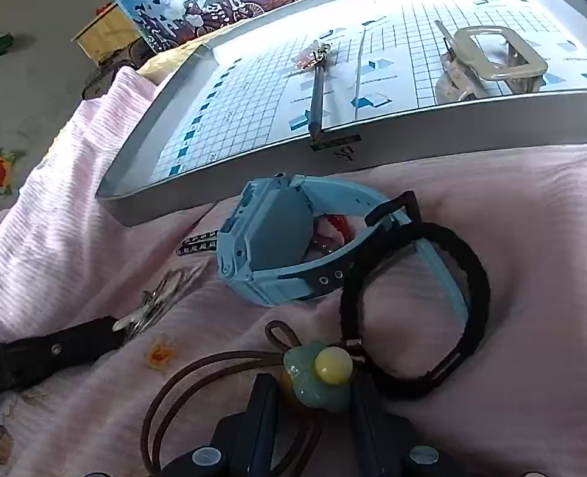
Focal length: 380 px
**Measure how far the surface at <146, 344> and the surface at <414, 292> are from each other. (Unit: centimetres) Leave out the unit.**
10.6

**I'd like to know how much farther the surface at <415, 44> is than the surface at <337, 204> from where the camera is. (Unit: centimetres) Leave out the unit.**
8.3

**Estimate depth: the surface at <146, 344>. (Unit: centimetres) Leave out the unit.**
14.0

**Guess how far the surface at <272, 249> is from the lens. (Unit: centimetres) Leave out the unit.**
14.8

